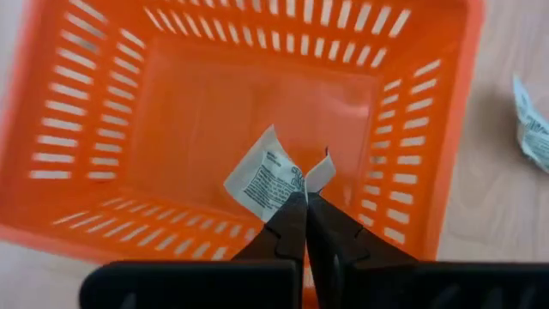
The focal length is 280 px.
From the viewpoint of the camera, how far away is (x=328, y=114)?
0.486 feet

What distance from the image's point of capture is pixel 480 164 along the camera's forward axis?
0.14 metres

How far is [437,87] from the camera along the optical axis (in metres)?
0.10

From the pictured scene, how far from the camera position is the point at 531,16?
0.490 feet

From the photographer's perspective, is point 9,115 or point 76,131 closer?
point 9,115

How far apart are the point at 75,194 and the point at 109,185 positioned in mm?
19

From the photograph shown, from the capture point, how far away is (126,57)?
145 mm

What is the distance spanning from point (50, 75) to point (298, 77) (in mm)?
111

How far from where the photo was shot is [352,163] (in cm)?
14.4

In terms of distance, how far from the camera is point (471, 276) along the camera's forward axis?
0.04m

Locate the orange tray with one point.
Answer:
(171, 120)

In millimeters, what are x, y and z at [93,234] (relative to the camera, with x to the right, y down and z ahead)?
(-69, 30, 104)

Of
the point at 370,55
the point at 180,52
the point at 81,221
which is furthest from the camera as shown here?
the point at 180,52

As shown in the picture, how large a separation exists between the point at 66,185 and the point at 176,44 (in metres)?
0.09

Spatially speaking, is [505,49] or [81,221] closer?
[81,221]

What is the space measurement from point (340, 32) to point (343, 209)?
3.34 inches

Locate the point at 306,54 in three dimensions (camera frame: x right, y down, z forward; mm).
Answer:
(16, -53, 144)

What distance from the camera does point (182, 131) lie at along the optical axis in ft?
0.50
